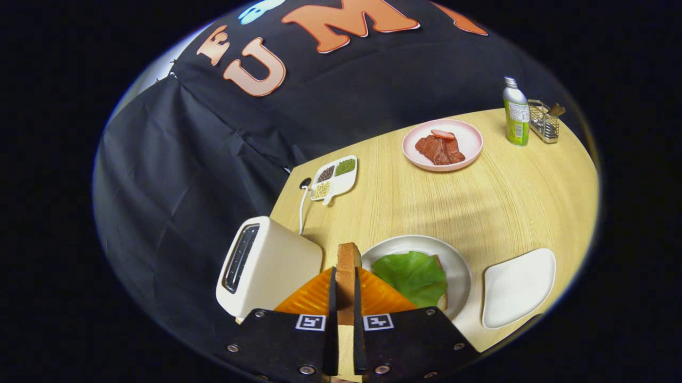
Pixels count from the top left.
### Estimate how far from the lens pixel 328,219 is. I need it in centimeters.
about 43.2 cm

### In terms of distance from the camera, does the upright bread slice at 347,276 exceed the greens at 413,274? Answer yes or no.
no

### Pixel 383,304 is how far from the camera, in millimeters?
about 83 mm

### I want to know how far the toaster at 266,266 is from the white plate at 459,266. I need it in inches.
about 10.9 in

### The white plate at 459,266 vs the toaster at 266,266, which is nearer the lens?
the white plate

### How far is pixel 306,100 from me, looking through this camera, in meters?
about 0.575 m

